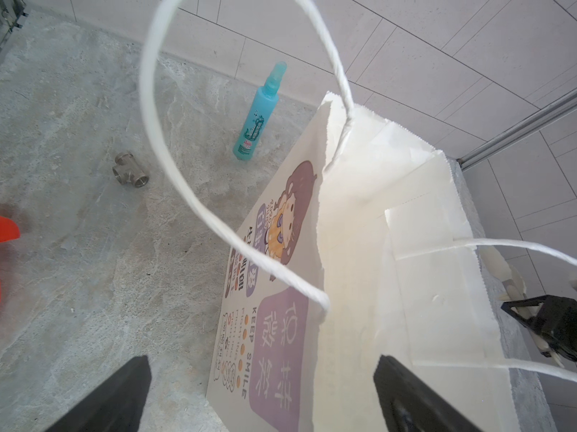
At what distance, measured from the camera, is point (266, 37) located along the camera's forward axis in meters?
0.538

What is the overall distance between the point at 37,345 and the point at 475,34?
884mm

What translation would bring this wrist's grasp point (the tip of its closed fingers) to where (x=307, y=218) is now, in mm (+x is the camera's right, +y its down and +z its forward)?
(21, -53, 54)

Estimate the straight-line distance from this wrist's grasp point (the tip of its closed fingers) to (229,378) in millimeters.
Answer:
157

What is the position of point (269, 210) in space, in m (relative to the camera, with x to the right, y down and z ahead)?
(-0.020, -0.004, 0.234)

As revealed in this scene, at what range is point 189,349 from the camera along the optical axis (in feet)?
0.974

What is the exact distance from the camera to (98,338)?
0.840 feet

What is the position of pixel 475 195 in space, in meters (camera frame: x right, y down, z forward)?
(0.631, -0.063, 0.899)

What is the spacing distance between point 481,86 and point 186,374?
86.2cm

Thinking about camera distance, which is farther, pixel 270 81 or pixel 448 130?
pixel 448 130

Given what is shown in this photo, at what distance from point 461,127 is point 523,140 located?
8.49 inches

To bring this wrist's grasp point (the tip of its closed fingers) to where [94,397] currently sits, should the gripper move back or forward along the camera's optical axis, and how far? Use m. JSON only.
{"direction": "back", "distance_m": 0.029}

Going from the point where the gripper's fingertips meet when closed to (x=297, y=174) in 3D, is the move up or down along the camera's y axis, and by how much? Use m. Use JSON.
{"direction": "up", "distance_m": 0.085}

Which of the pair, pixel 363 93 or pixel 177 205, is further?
pixel 363 93

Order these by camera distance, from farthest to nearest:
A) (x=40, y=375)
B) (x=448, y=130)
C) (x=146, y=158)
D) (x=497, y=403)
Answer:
(x=448, y=130)
(x=146, y=158)
(x=40, y=375)
(x=497, y=403)

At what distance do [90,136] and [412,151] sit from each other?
424 millimetres

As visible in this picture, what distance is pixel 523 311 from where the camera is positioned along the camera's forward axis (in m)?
0.500

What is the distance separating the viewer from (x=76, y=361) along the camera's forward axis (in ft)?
0.785

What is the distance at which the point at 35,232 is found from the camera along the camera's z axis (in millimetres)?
264

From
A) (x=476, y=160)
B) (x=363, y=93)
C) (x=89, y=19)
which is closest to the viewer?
(x=89, y=19)

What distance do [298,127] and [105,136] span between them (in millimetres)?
377

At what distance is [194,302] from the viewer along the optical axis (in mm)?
322

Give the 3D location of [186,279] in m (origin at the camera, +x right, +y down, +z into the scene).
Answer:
(-0.147, 0.085, 0.328)

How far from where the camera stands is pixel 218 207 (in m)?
0.394

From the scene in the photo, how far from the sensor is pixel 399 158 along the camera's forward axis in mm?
223

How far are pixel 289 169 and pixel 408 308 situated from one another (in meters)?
0.144

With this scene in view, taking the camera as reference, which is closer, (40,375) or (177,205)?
(40,375)
